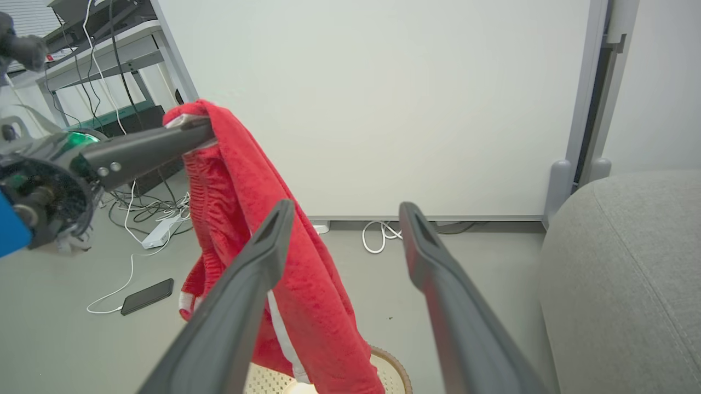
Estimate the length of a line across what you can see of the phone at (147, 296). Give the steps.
True size: about 16.9 cm
Edges: (122, 307), (173, 285)
Apparent size = sqrt((173 - 122)^2 + (307 - 285)^2) = 56 px
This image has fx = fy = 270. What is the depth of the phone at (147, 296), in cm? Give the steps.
Depth = focal length * true size / apparent size = 270 * 16.9 / 56 = 81.5 cm
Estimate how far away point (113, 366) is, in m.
0.66
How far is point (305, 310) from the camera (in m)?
0.15
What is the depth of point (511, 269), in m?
0.67
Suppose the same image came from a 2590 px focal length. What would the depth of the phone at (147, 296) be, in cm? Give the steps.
Depth = focal length * true size / apparent size = 2590 * 16.9 / 56 = 781.6 cm
